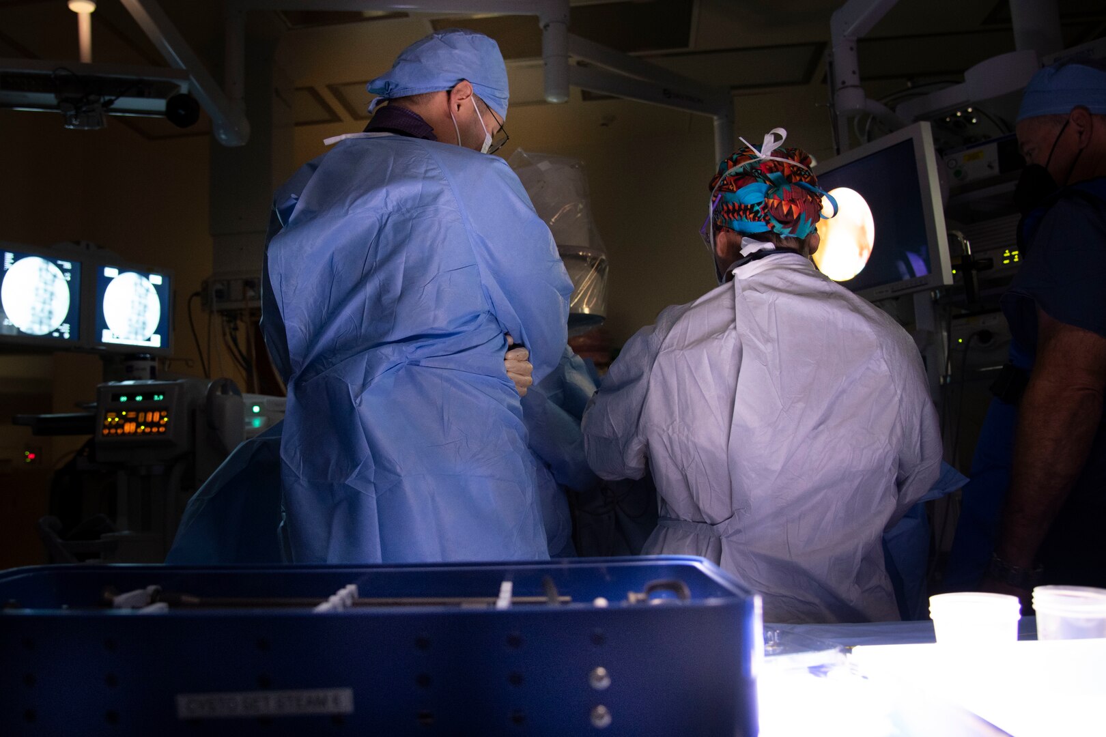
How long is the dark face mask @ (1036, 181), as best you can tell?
0.18 m
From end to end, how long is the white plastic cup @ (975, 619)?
0.09 m
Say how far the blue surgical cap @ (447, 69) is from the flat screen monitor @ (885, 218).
1.17 m
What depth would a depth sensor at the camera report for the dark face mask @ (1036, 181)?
2.04 m
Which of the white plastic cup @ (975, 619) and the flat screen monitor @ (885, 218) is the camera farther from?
the flat screen monitor
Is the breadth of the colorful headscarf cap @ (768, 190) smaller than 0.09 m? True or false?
false
